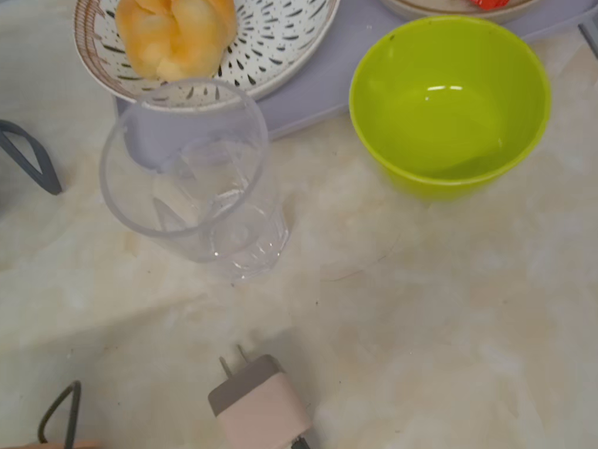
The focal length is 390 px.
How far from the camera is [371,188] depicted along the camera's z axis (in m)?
0.272

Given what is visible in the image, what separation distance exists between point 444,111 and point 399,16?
0.092 m

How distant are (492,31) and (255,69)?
0.541ft

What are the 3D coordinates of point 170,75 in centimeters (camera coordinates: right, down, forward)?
(-9.0, -9.7, 30.4)

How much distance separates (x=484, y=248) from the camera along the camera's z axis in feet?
0.788

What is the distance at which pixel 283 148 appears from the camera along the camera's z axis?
0.973 ft

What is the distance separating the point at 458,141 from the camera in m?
0.266

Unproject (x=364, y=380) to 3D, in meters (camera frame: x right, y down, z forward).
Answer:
(0.039, 0.086, 0.222)

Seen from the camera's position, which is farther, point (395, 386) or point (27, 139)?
point (27, 139)

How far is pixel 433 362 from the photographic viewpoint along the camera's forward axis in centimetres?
21.9

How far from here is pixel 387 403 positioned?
8.44 inches

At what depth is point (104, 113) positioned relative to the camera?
0.344 meters

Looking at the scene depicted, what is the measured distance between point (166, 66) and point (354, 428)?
26.0 centimetres

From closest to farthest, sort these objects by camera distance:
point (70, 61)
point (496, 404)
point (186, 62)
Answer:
point (496, 404)
point (186, 62)
point (70, 61)

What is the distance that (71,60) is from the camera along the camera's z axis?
14.75 inches

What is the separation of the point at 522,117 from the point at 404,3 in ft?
0.380

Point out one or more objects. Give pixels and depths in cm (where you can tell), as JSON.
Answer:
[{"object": "green bowl", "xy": [448, 106], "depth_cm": 27.5}, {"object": "clear glass", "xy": [196, 173]}]

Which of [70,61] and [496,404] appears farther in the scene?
[70,61]
